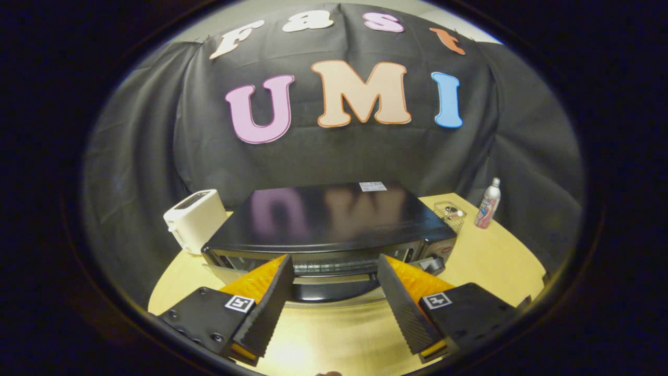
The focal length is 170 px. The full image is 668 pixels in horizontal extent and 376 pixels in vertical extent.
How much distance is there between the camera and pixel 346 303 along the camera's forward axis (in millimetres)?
239

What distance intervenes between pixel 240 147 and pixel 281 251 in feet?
1.962

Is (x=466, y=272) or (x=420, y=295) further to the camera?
(x=466, y=272)

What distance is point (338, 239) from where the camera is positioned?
19.0cm

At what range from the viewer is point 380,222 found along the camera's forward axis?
218 millimetres

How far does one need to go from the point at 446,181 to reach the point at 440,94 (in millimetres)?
459

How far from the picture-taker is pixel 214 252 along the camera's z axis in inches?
6.70

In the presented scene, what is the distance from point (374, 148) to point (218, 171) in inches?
26.45

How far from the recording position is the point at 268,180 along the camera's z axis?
0.656 meters

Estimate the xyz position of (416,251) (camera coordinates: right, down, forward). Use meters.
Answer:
(0.098, 0.080, 0.185)

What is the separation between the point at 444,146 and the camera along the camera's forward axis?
23.85 inches

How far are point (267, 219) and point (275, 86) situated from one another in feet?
1.843

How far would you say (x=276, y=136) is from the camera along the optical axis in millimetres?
573

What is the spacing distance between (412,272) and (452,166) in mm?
754

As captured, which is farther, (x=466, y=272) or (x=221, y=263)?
(x=466, y=272)

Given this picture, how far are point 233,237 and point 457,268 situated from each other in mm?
459

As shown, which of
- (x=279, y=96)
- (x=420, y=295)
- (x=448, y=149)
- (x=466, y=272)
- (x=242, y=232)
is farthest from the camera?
(x=448, y=149)

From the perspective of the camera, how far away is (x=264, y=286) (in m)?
0.090

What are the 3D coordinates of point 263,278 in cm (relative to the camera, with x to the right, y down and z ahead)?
(-5.3, 6.9, 10.0)

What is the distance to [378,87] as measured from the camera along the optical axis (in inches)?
19.19

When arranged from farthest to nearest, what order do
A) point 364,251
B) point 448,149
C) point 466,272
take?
point 448,149 → point 466,272 → point 364,251

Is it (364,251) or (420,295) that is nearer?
(420,295)

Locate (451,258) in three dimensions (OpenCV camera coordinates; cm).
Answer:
(28.7, 18.3, 33.2)
